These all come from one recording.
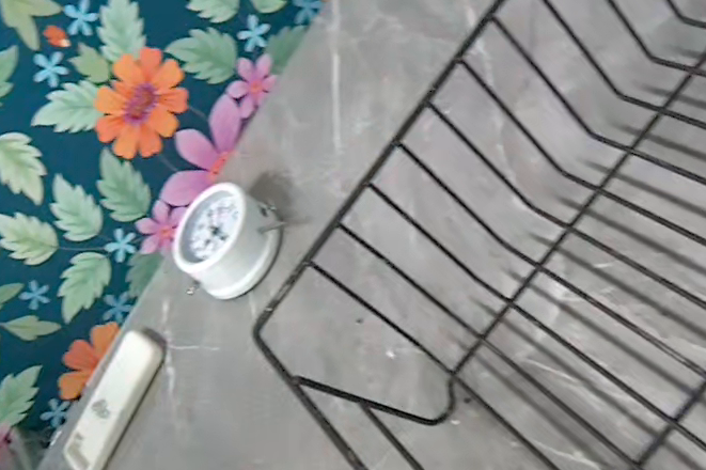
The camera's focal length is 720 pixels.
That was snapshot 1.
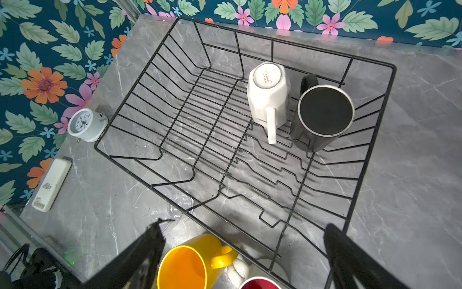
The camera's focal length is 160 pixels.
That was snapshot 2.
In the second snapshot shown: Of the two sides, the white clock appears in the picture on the left.
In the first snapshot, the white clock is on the left.
